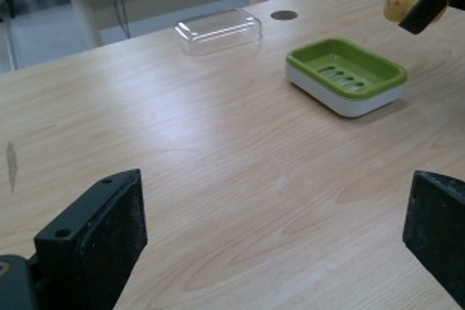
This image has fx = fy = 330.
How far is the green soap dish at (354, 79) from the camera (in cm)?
40.6
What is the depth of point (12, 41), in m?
2.433
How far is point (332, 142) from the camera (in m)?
0.349
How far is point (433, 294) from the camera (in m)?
0.228
